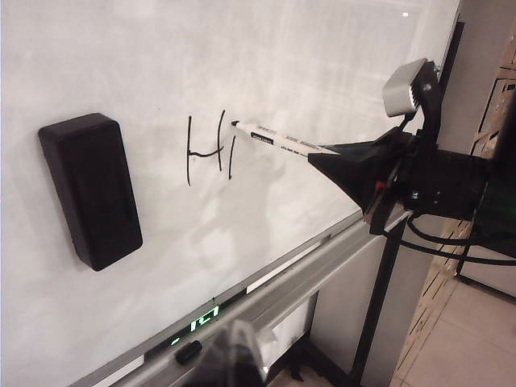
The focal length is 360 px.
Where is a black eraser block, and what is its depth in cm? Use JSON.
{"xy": [83, 147], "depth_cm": 26.3}
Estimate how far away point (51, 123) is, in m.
0.266
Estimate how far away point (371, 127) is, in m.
0.735
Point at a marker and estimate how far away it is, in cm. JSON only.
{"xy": [287, 143], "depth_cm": 38.8}
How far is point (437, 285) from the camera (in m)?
1.585
